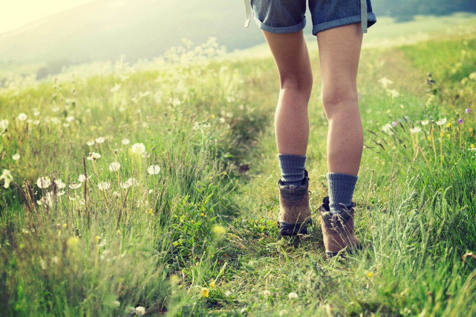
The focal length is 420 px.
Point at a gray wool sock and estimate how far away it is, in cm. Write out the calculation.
Pixel: (340, 190)
Edge pixels: (337, 213), (343, 173)
Span in the image = sqrt((343 - 337)^2 + (213 - 173)^2) = 40 px
Real span ≈ 10.9 cm
Distance from the camera = focal length * real span / span in the image = 420 * 10.9 / 40 = 114.5 cm
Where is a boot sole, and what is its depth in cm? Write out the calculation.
Pixel: (294, 228)
Edge pixels: (279, 229), (312, 223)
Span in the image = sqrt((312 - 279)^2 + (229 - 223)^2) = 34 px
Real span ≈ 10.3 cm
Distance from the camera = focal length * real span / span in the image = 420 * 10.3 / 34 = 127.2 cm
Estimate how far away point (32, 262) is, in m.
0.945
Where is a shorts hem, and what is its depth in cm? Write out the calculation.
Pixel: (343, 22)
Edge pixels: (312, 28), (376, 17)
Span in the image = sqrt((376 - 312)^2 + (28 - 17)^2) = 65 px
Real span ≈ 16.9 cm
Distance from the camera = focal length * real span / span in the image = 420 * 16.9 / 65 = 109.2 cm
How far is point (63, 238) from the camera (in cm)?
98.4
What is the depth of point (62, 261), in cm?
92.9
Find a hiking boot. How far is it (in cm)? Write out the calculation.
Pixel: (294, 208)
Edge pixels: (292, 235), (304, 170)
Span in the image = sqrt((304 - 292)^2 + (235 - 170)^2) = 66 px
Real span ≈ 20.8 cm
Distance from the camera = focal length * real span / span in the image = 420 * 20.8 / 66 = 132.4 cm
